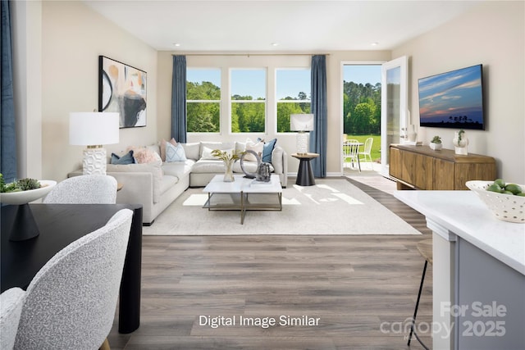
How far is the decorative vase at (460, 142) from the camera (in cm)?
458.6
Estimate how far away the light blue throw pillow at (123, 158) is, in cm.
480.5
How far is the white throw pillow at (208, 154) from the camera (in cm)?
696.5
